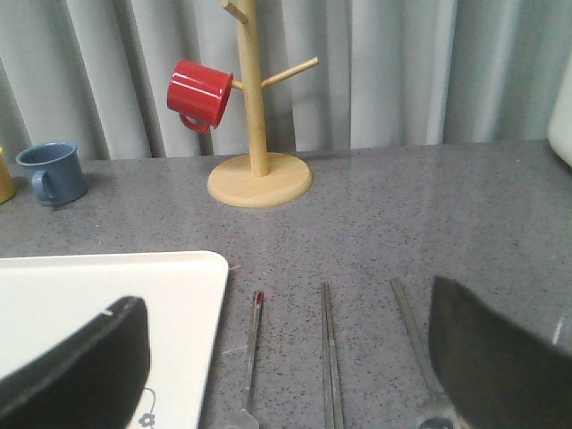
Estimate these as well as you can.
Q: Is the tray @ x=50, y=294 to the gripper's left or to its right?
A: left
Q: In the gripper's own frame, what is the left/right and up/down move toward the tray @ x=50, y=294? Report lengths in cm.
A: left: 23.9, down: 17.0
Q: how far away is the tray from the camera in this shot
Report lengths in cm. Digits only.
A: 44.5
